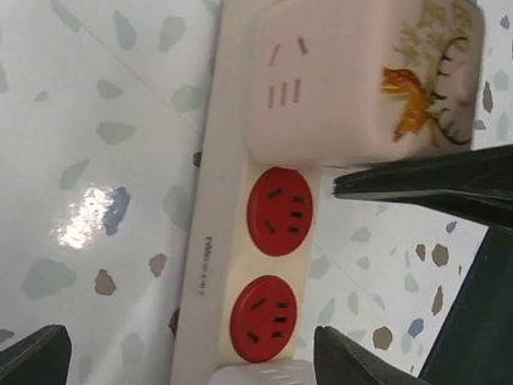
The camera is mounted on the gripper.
side offset from the jaws to the long cream-white power strip: 1.2 cm right.
the long cream-white power strip forward distance from tips along the approach axis: 4.5 cm.
